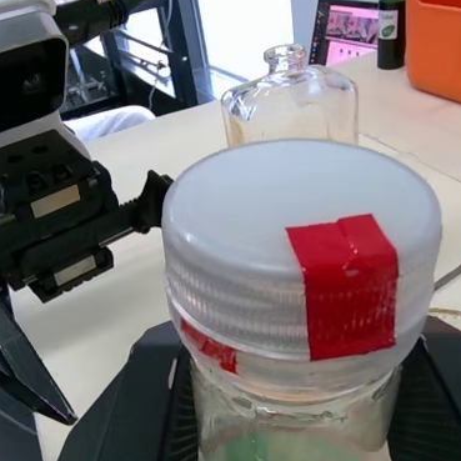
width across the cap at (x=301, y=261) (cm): 3.4
